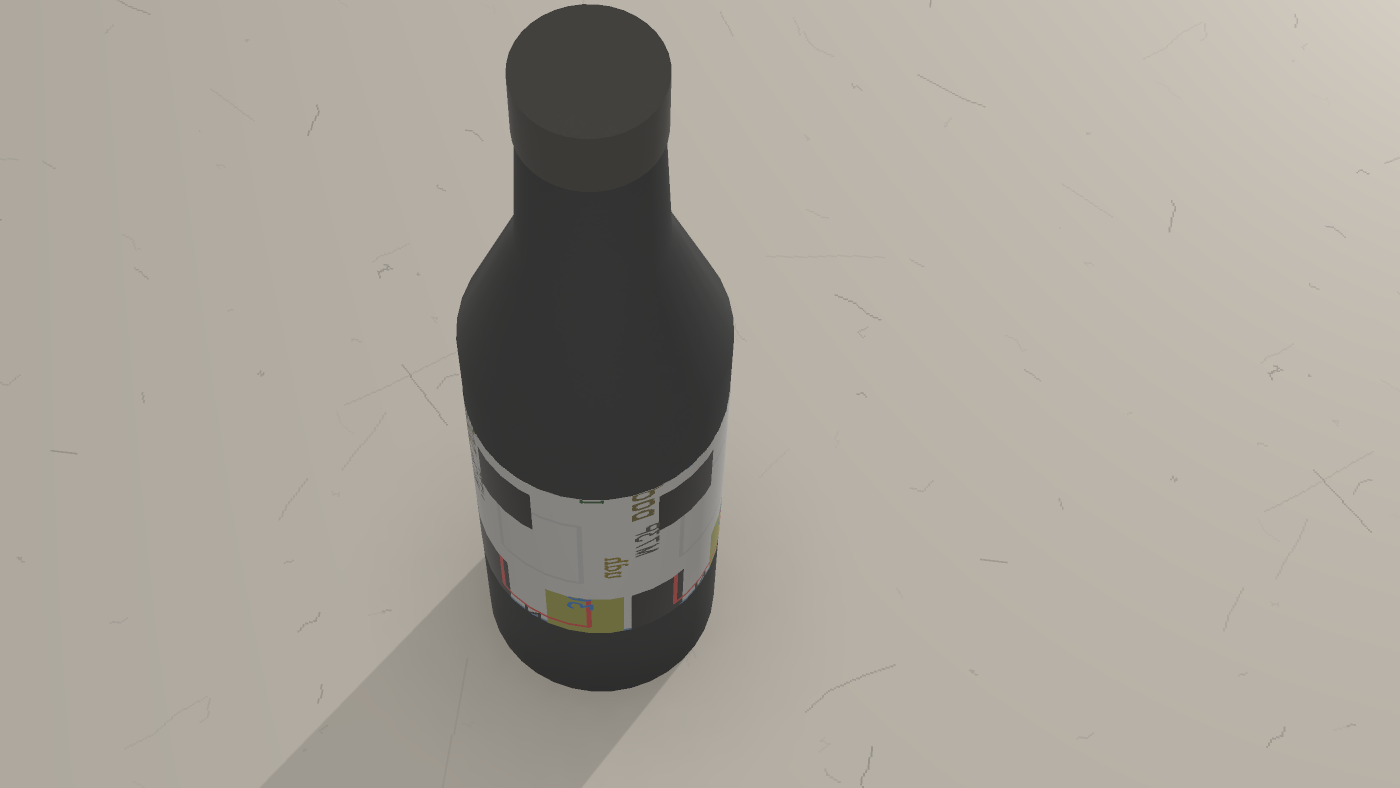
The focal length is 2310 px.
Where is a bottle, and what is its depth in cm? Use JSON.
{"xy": [596, 368], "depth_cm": 46.9}
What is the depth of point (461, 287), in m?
0.66
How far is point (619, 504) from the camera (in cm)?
50.8
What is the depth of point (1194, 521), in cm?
63.5
